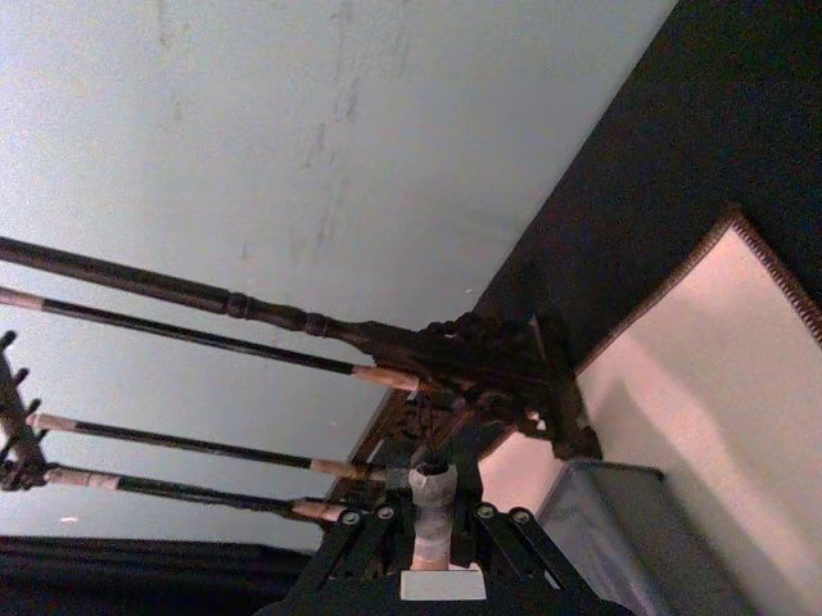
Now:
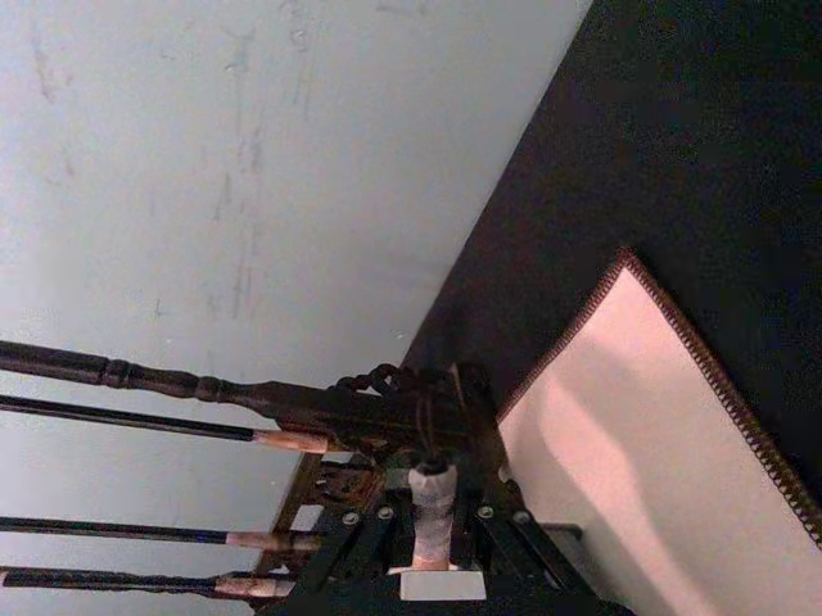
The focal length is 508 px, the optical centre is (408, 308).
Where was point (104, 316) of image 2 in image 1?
[196, 255]
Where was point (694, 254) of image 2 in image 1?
[808, 217]
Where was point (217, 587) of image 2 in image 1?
[294, 508]
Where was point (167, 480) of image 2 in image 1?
[237, 413]
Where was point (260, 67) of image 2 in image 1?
[364, 16]
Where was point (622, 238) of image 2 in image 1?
[729, 199]
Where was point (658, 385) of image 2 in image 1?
[757, 342]
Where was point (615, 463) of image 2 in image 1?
[704, 414]
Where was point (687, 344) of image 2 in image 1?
[795, 303]
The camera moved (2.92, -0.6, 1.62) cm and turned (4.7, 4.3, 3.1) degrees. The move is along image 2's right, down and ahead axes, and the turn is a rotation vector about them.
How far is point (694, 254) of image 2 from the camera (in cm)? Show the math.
Match in image 1: (808, 217)
Lens distortion: small
Without the rotation = (808, 217) rotated by (-4.7, -4.3, -3.1) degrees = (741, 244)
Disparity in x = 741 - 694 = 47 px
Pixels from centre = 741 - 408 = 333 px
Depth = (focal length * move right - pixels from centre * move ahead) / disparity = (508 * 2.92 - 333 * 1.62) / 47 = (1483.36 - 539.46) / 47 = 943.9 / 47 = 20.1 cm
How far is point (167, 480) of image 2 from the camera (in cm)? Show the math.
Match in image 1: (237, 413)
Lens distortion: small
Without the rotation = (237, 413) rotated by (-4.7, -4.3, -3.1) degrees = (197, 472)
Disparity in x = 197 - 167 = 30 px
Pixels from centre = 197 - 408 = -211 px
Depth = (focal length * move right - pixels from centre * move ahead) / disparity = (508 * 2.92 - (-211) * 1.62) / 30 = (1483.36 - (-341.82)) / 30 = 1825.18 / 30 = 60.8 cm
